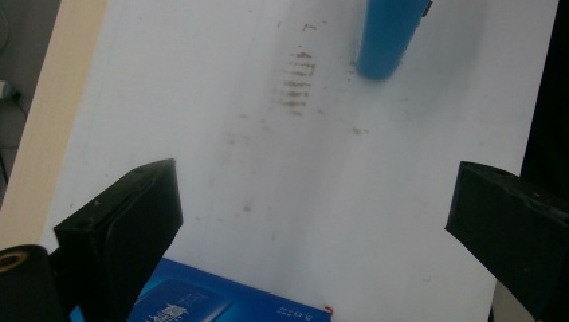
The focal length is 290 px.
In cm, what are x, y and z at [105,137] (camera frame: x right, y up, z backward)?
(-21.9, 2.9, -35.3)

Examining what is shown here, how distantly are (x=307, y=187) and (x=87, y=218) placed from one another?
0.850ft

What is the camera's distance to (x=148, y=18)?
0.357 metres

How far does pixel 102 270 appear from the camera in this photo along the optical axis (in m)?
0.059

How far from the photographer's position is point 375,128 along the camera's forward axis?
30.6 cm

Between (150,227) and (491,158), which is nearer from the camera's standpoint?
(150,227)

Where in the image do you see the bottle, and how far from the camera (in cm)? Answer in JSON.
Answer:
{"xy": [389, 34], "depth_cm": 22.2}

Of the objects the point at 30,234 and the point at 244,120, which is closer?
the point at 244,120

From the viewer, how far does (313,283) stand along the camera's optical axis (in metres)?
0.302

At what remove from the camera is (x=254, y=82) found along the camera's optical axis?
0.330 m

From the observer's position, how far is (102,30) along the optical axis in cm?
36.6

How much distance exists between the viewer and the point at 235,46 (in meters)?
0.337

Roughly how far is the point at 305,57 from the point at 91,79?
0.268 m

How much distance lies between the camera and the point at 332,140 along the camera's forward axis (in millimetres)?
311

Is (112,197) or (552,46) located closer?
(112,197)

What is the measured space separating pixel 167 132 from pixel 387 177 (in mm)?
252

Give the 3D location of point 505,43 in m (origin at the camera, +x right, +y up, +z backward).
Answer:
(0.224, 0.120, -0.294)

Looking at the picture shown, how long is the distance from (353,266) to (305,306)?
0.064m
